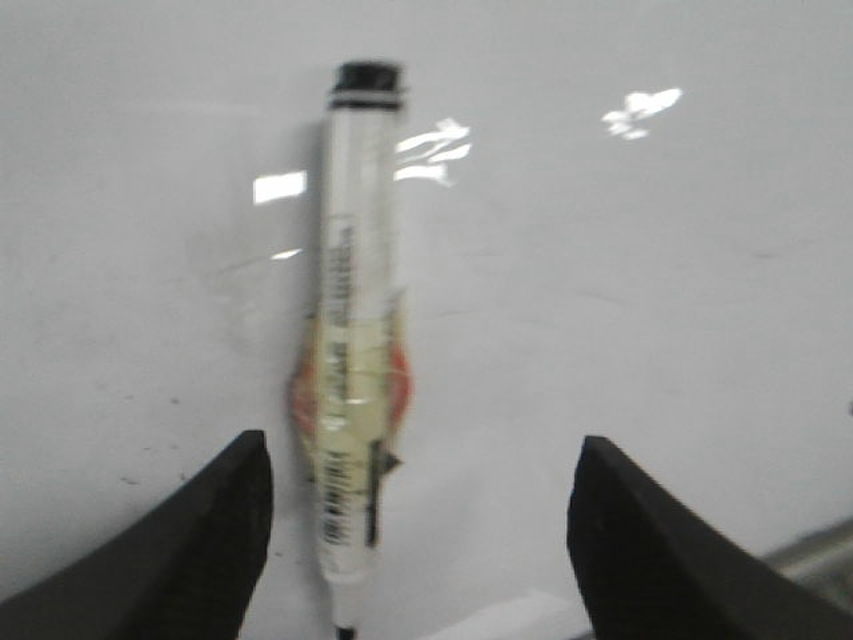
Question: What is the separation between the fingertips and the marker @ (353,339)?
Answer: approximately 4.5cm

